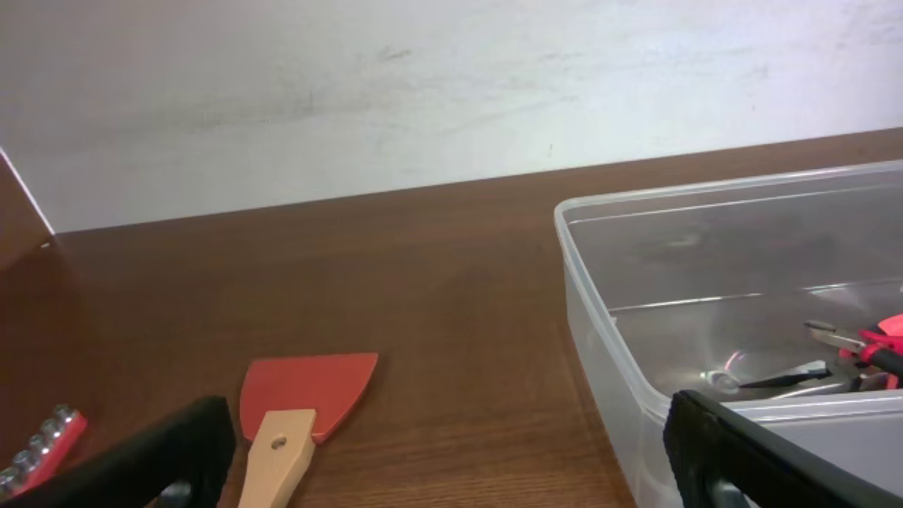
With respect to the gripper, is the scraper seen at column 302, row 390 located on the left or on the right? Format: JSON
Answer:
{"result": "left"}
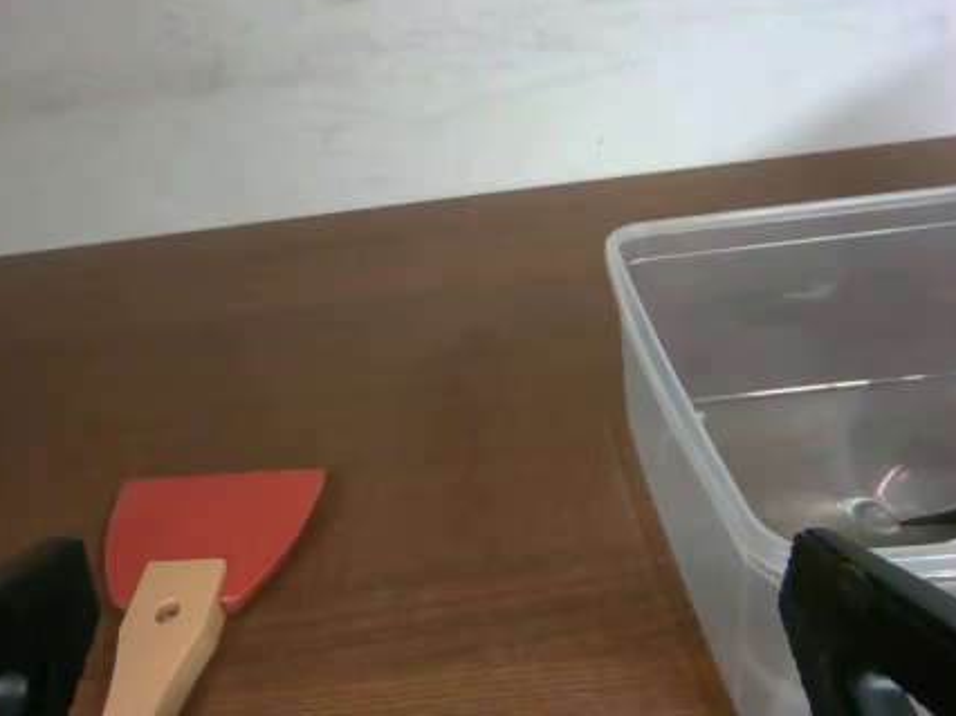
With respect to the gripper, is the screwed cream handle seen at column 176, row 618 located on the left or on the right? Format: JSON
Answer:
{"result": "left"}
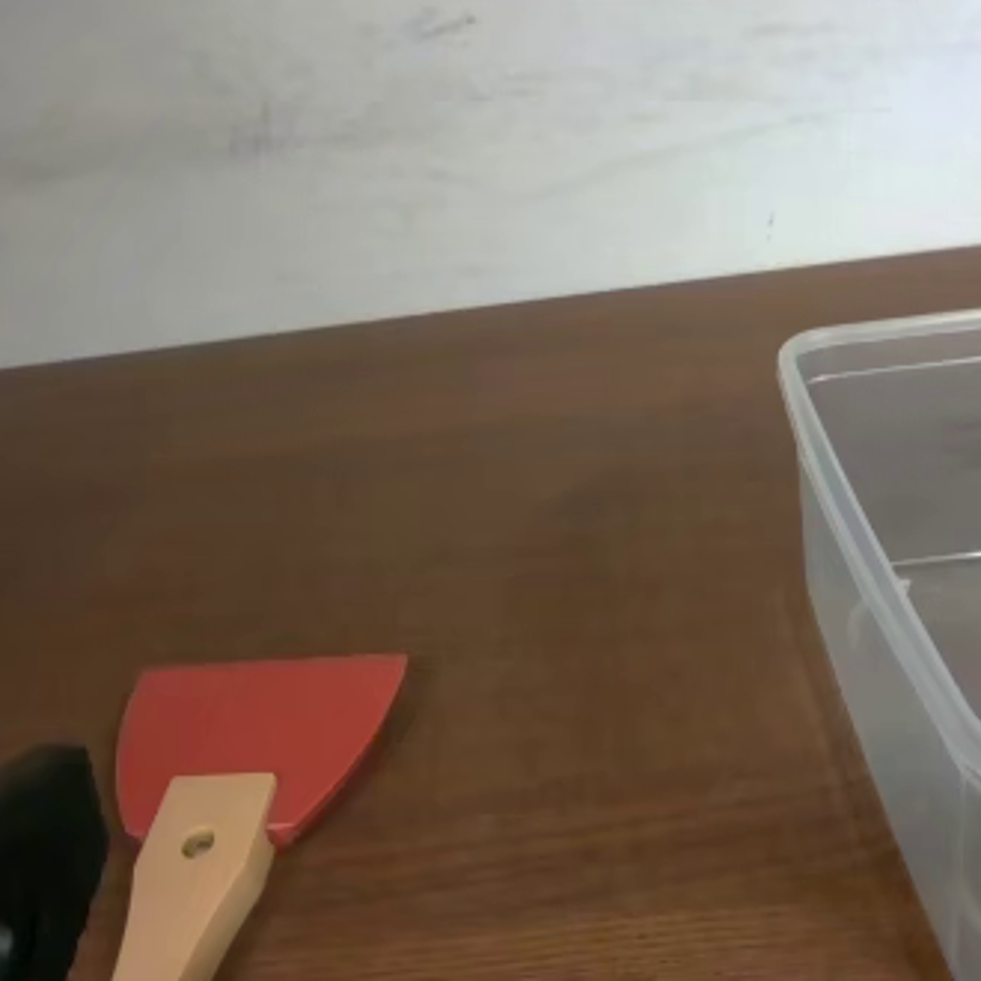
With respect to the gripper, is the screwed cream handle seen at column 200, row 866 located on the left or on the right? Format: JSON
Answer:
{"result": "left"}
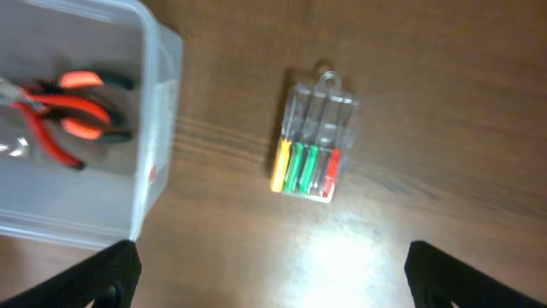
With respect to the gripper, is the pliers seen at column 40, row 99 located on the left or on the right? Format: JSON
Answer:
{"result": "left"}
